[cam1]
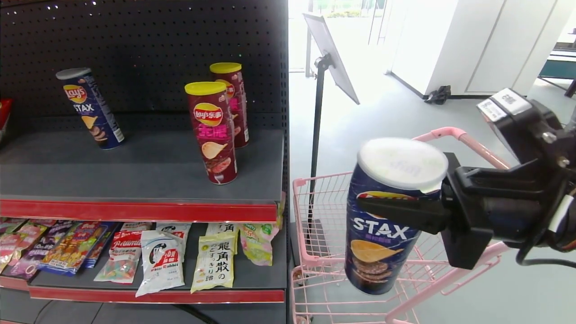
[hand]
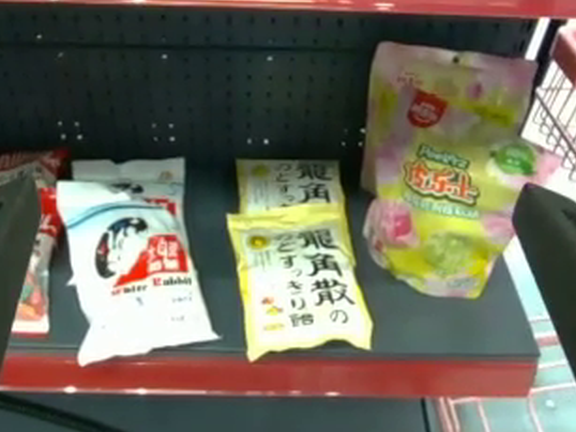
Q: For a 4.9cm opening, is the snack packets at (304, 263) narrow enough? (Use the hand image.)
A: No.
